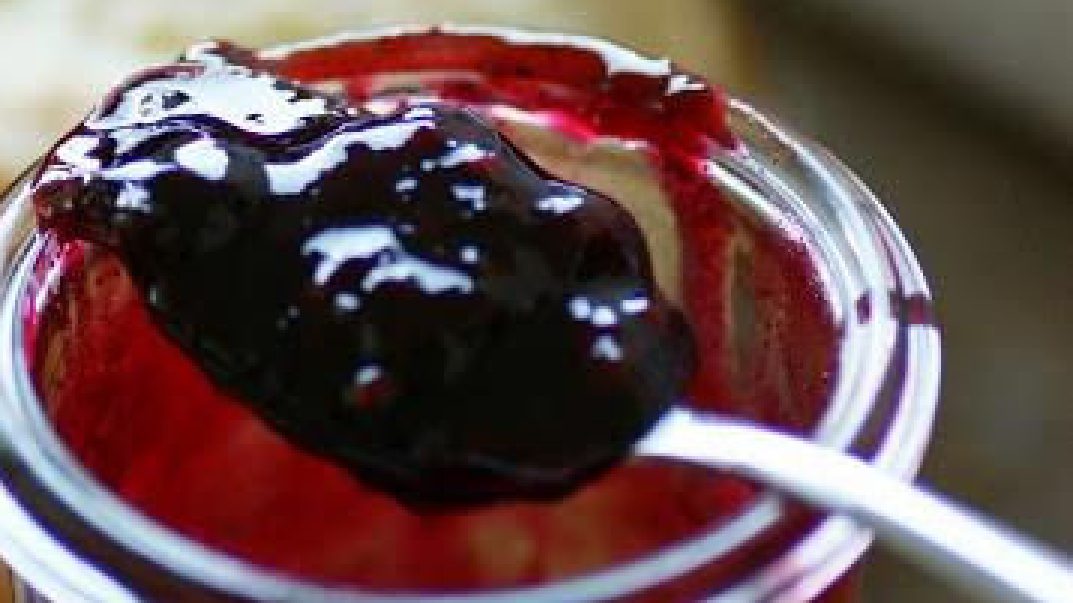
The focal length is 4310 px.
<question>how long is the jam on spoon at (376,277) actually, not in the image
(Unit: mm)</question>
<answer>44 mm</answer>
<question>How wide is the jam on spoon at (376,277), for grasping purposes, in mm?</question>
<answer>25 mm</answer>
<question>Camera distance of the glass jar lip, in mm?</question>
<answer>281 mm</answer>
<question>Kindly provide the distance between the glass jar lip at (85,511) and the jam on spoon at (376,277). (Unit: mm)</question>
<answer>25 mm</answer>
<question>For this image, determine the depth of the jam on spoon at (376,277). (Unit: mm)</question>
<answer>286 mm</answer>
